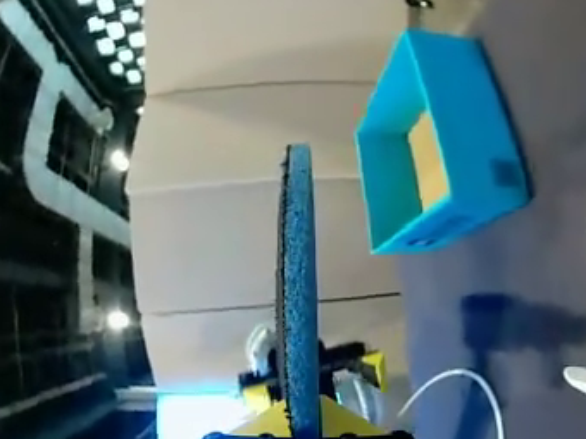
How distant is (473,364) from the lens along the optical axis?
1.934ft

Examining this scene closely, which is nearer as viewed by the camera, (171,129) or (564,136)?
(564,136)

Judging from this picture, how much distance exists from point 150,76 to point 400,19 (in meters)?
1.73

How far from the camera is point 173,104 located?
7.154 feet

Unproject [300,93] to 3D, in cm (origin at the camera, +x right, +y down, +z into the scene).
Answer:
(4.4, -81.7, 225.5)

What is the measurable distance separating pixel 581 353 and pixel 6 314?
515.8cm

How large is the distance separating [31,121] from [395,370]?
5306mm

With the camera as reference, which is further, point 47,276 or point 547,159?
point 47,276

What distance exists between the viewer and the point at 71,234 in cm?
495.9

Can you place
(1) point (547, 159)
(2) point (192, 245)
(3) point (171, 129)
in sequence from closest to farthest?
(1) point (547, 159), (2) point (192, 245), (3) point (171, 129)

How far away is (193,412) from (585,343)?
1896mm

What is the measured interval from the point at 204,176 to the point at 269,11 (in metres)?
1.19

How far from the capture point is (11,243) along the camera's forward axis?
368.7 centimetres

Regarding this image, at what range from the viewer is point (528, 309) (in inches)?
17.38

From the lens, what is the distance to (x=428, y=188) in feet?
2.55

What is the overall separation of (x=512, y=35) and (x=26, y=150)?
5363mm

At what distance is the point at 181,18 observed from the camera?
6.702ft

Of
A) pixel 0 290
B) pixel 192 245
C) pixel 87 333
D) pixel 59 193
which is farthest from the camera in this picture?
pixel 87 333

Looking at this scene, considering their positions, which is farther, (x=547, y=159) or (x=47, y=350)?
(x=47, y=350)

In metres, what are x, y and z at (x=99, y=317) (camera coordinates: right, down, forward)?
(-3.285, 1.551, 5.326)

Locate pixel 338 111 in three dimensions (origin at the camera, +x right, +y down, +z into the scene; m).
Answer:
(0.278, -0.684, 2.194)

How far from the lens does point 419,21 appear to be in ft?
7.20

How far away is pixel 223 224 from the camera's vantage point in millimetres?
1918
